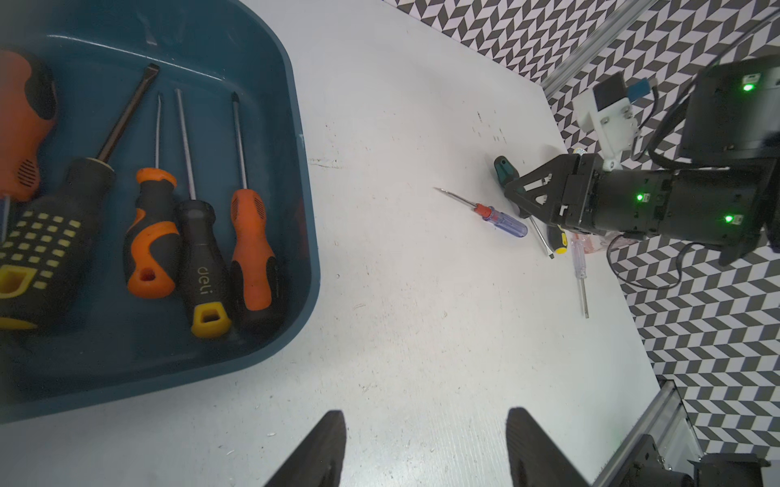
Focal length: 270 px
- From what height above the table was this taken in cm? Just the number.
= 23.8
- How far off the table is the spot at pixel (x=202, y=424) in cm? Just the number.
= 0.0
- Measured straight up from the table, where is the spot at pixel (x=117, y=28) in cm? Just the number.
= 2.6
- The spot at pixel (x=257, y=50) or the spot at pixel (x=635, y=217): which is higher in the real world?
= spot at pixel (x=635, y=217)
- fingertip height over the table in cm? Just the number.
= 14.7
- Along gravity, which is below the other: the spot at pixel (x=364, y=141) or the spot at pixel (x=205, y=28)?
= spot at pixel (x=364, y=141)
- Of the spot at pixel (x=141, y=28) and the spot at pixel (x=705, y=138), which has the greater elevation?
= spot at pixel (x=705, y=138)
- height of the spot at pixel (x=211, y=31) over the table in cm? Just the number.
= 4.7
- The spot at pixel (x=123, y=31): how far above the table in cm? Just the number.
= 2.6
